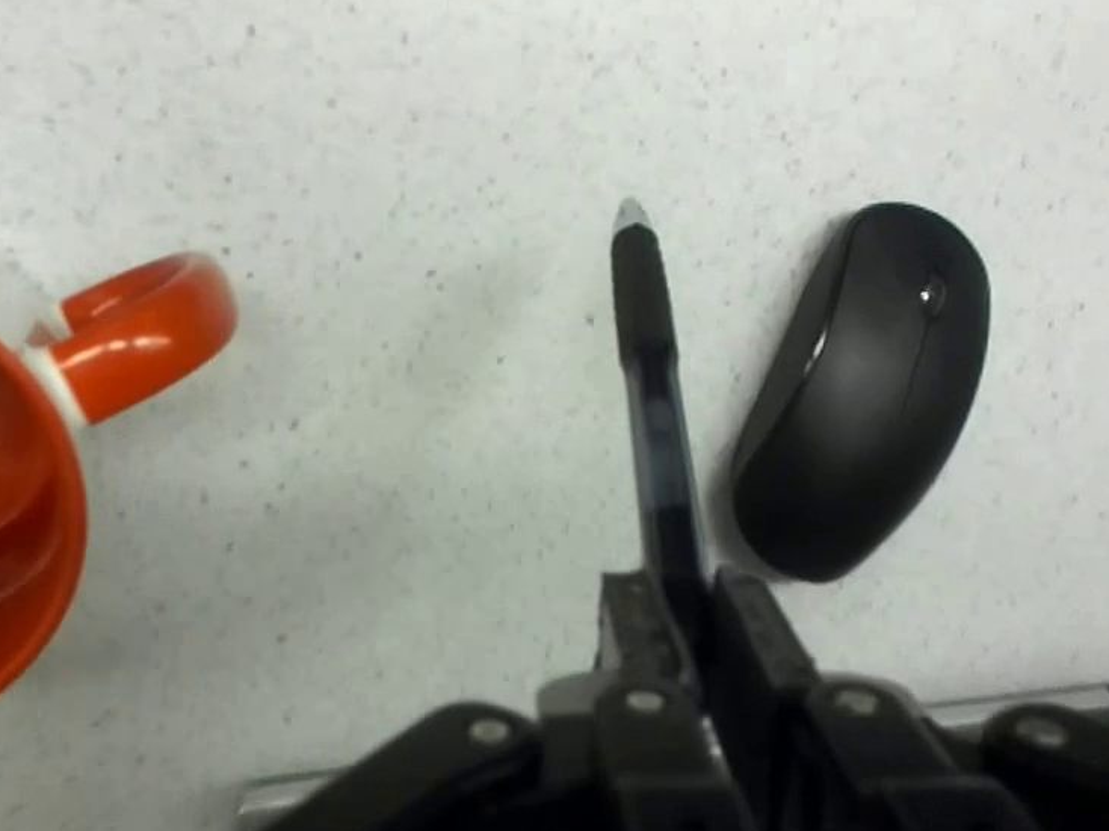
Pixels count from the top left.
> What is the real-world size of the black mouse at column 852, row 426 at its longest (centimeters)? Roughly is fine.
11 cm
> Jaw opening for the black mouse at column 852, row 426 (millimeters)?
60 mm
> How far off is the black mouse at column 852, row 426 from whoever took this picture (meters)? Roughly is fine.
0.32 m
